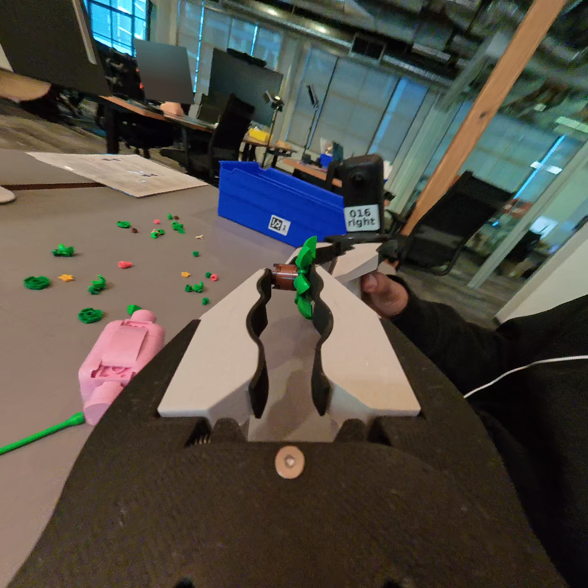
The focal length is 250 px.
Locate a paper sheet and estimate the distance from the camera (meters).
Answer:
[120,171], 0.539 meters

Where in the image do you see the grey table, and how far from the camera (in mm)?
(64, 318), 205 mm

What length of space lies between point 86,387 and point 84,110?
613.6 centimetres

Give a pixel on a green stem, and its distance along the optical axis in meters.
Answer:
[38,433], 0.137 meters

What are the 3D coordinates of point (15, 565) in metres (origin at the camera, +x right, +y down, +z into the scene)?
(-0.116, 0.113, 0.103)

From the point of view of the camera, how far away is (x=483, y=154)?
472.3 cm

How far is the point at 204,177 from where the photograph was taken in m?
2.119

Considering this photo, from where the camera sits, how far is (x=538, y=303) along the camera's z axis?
2.368 m

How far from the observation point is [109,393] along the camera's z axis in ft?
0.416

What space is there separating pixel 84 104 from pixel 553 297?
7.251 metres

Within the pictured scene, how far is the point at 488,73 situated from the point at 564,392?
544.8 centimetres

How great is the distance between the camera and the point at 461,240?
176.8 centimetres

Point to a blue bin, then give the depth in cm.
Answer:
(273, 197), 47.1 cm

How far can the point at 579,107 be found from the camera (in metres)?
3.356

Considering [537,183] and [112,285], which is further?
[537,183]

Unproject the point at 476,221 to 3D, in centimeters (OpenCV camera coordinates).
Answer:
(121.3, -47.8, 163.5)

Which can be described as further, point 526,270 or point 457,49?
point 526,270

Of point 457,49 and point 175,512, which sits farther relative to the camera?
point 457,49

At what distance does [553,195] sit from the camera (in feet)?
9.237

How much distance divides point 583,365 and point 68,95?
19.389ft

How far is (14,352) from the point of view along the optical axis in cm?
17.0
